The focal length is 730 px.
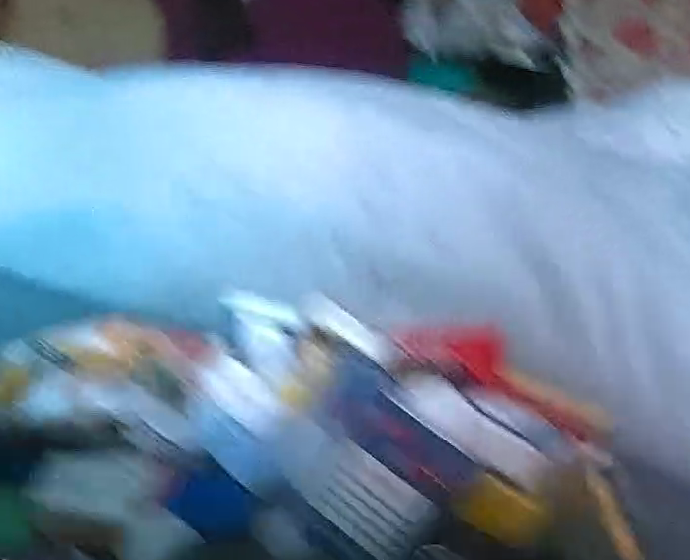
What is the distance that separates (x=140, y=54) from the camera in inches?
71.47

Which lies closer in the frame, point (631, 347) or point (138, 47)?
point (631, 347)

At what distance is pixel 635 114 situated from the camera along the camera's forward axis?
98.7 cm

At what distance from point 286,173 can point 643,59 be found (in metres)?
1.13

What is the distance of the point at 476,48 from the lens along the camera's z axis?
5.911ft

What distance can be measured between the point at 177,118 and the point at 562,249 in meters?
0.36

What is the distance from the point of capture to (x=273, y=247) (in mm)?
591

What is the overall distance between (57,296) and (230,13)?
140.9 cm

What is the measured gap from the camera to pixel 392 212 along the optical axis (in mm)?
572

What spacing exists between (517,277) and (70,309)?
1.199ft

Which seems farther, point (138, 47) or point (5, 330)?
point (138, 47)

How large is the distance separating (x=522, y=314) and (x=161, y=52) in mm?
1548

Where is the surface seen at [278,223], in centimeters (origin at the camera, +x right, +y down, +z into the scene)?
(-5.4, -4.6, 59.5)

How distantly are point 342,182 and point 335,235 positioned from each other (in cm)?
4.7

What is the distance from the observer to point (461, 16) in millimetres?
1810

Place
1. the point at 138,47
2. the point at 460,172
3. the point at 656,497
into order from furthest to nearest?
1. the point at 138,47
2. the point at 460,172
3. the point at 656,497

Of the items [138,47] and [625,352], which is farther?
[138,47]

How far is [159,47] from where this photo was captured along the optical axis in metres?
1.81

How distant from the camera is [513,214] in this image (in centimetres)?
54.5

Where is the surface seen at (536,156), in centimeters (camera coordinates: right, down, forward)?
(16.0, -10.2, 58.1)

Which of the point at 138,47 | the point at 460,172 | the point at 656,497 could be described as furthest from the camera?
the point at 138,47

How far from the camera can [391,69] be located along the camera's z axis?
1.79 m

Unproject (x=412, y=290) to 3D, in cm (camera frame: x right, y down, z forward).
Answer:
(5.1, 0.8, 54.5)
